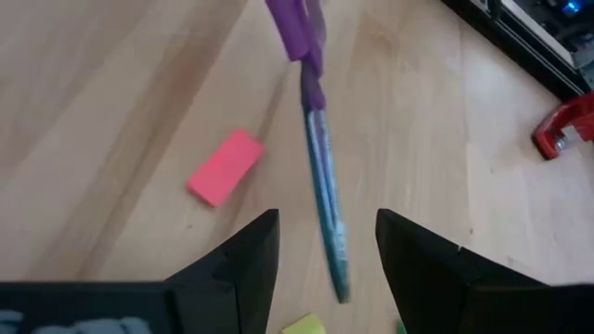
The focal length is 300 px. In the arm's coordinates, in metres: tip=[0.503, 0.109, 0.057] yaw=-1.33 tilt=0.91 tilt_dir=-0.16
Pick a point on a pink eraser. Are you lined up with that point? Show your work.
Pink eraser: pixel (225, 166)
Where the gripper would land if lowered vertically: (266, 248)
Offset right in the image ≈ -0.029 m
Offset up in the image ≈ 0.039 m
Image right, in the arm's axes = (cos(yaw), sin(yaw)) = (cos(-1.33), sin(-1.33)) = (0.238, -0.971)
Image up, in the arm's axes = (-sin(yaw), cos(yaw)) = (0.971, 0.238)
Move = offset right × image right + offset up × image up = -0.029 × (0.238, -0.971) + 0.039 × (0.971, 0.238) = (0.031, 0.037) m
New position = tip + move = (0.503, 0.109) + (0.031, 0.037) = (0.534, 0.146) m
Length of the move = √(0.031² + 0.037²) = 0.048 m
Lined up (within 0.02 m)? 0.048 ≥ 0.02, so no
